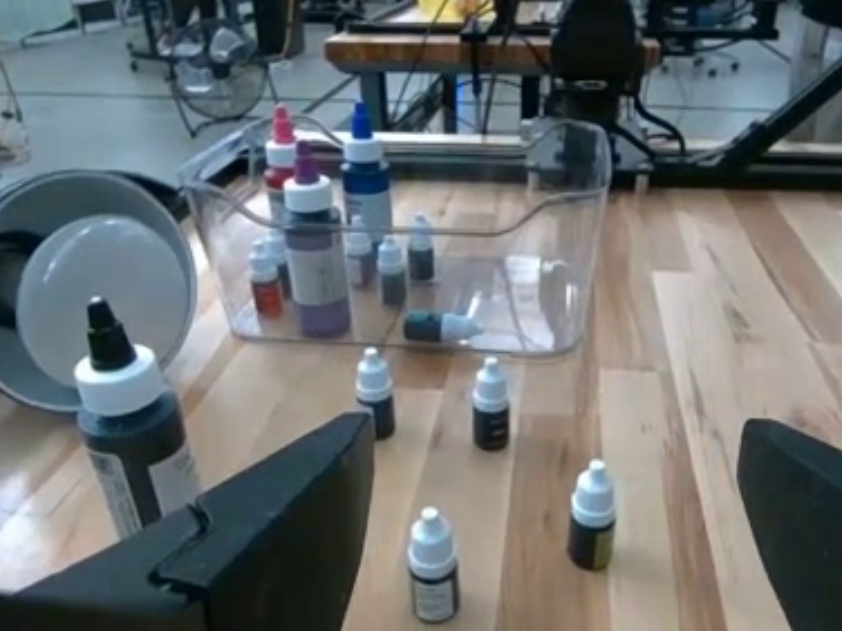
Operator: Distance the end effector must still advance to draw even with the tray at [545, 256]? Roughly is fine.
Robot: 12 in from the fingertips.
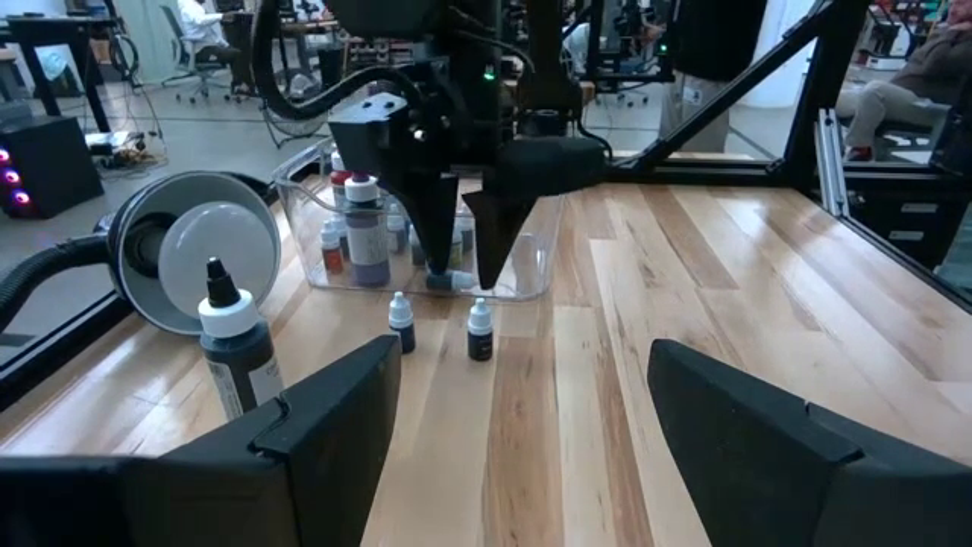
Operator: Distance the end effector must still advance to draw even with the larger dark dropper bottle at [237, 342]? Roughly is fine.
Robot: 5 in from the fingertips.
